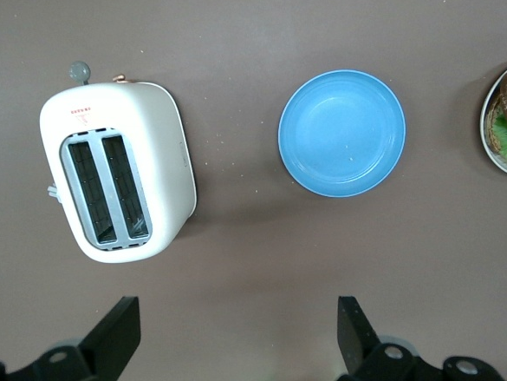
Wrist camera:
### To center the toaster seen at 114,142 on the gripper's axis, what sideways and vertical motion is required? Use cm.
left: 17.6 cm; up: 8.2 cm

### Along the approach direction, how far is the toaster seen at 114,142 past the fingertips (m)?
0.268 m

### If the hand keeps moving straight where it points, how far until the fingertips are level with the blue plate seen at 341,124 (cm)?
38.5 cm

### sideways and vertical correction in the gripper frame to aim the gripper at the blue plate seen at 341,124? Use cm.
right: 13.9 cm; up: 11.2 cm

